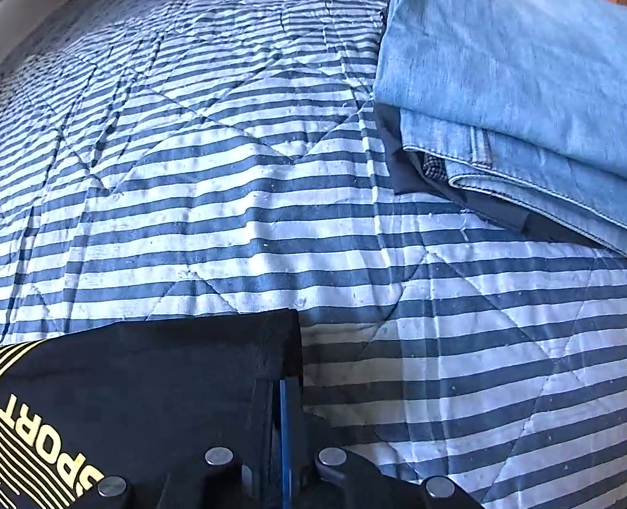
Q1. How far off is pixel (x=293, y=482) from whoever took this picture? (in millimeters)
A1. 63 millimetres

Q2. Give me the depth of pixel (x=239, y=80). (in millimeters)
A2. 282 millimetres

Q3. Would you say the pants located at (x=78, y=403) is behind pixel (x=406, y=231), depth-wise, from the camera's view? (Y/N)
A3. N

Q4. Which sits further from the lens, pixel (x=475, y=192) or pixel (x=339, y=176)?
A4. Pixel (x=339, y=176)

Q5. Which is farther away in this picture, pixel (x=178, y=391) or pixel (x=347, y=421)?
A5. Pixel (x=347, y=421)

